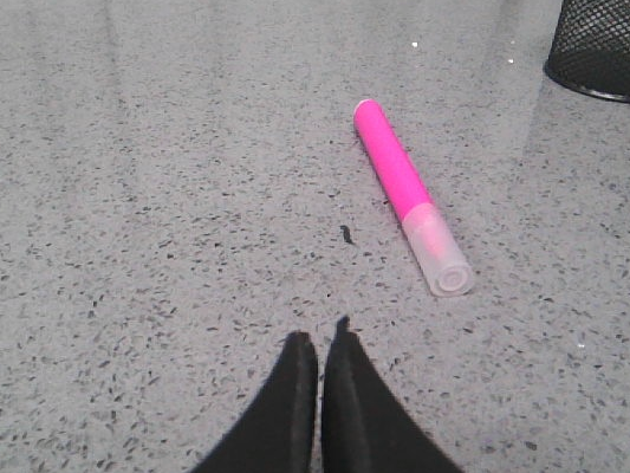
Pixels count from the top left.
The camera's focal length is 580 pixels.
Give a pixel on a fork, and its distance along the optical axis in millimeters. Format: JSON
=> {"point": null, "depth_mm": null}
